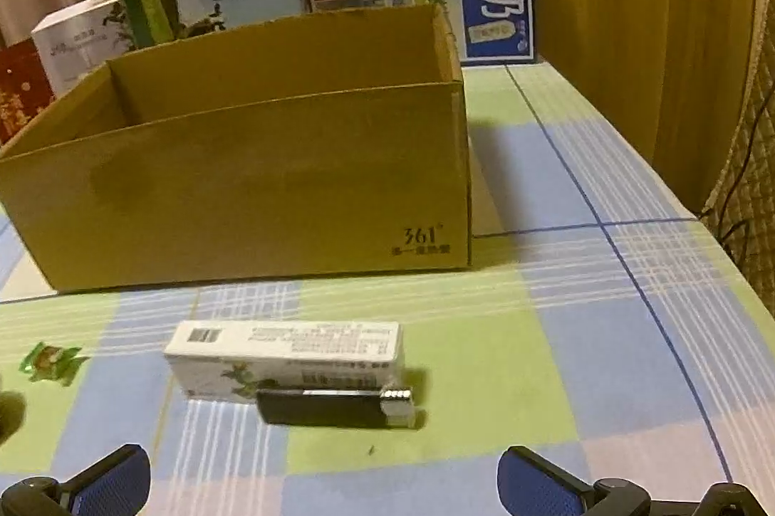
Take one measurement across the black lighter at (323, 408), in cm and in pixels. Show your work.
Physical span ≈ 8.2 cm
Edges: (257, 408), (416, 408)
Span in the image = 416 - 257 = 159 px
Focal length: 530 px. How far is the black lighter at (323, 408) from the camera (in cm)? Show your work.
Depth = focal length · physical span / span in the image = 530 · 8.2 / 159 = 27.3 cm
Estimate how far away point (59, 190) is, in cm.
32.8
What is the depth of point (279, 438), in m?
0.273
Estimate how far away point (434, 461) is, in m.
0.246
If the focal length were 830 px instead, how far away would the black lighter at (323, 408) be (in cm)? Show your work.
Depth = focal length · physical span / span in the image = 830 · 8.2 / 159 = 42.8 cm
